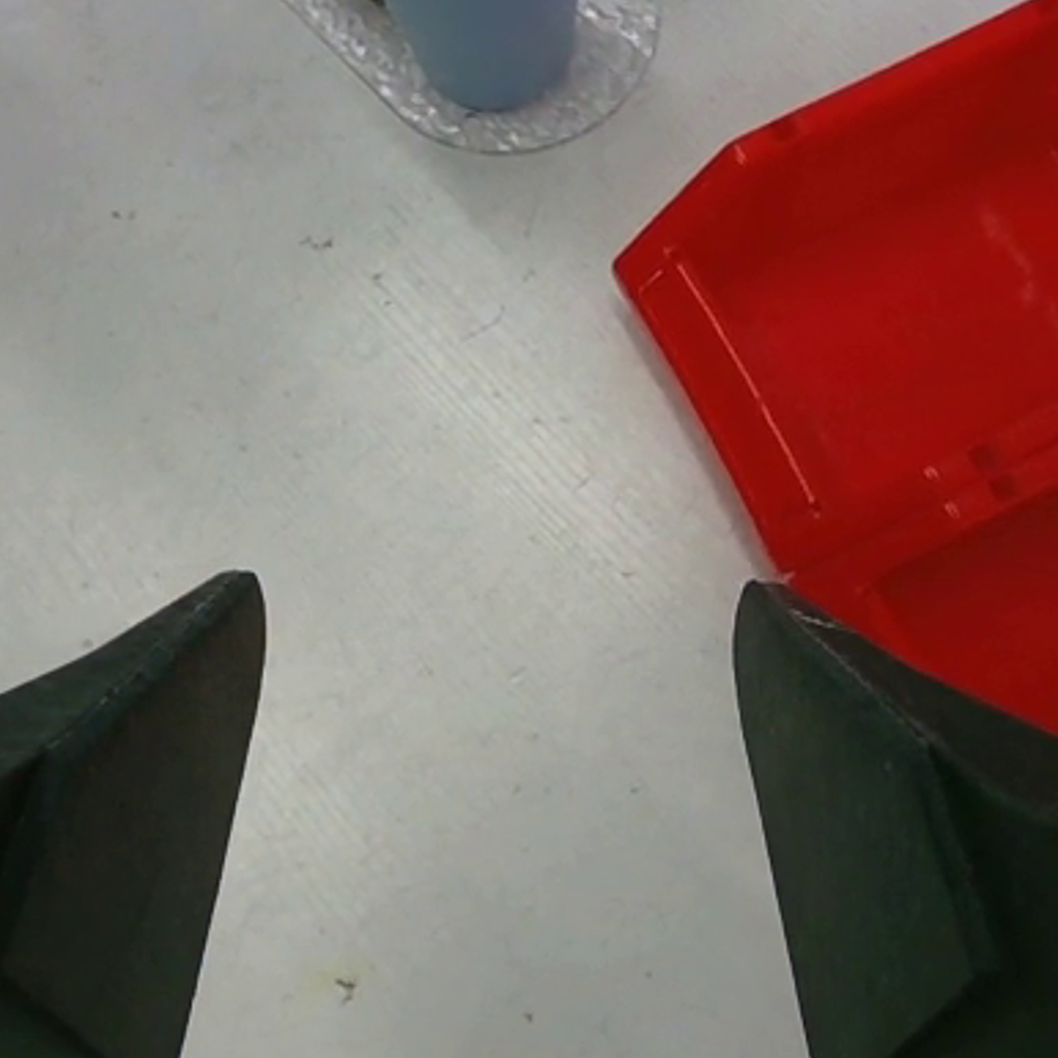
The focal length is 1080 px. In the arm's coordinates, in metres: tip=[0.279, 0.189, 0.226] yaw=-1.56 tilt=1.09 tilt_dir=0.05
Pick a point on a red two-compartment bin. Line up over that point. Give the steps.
Red two-compartment bin: pixel (1010, 322)
Spot straight below the gripper: (551, 669)
Error right in the picture ≈ 0.164 m
Error up in the picture ≈ 0.120 m
Picture right, in the arm's axes = (cos(yaw), sin(yaw)) = (cos(-1.56), sin(-1.56)) = (0.011, -1.000)
Picture up, in the arm's axes = (-sin(yaw), cos(yaw)) = (1.000, 0.011)
Move = error right · picture right + error up · picture up = 0.164 · (0.011, -1.000) + 0.120 · (1.000, 0.011) = (0.122, -0.163) m
New position = tip + move = (0.279, 0.189) + (0.122, -0.163) = (0.401, 0.026) m
Length of the move = √(0.122² + (-0.163)²) = 0.204 m
Lined up to begin with (within 0.02 m)? 0.204 ≥ 0.02, so no
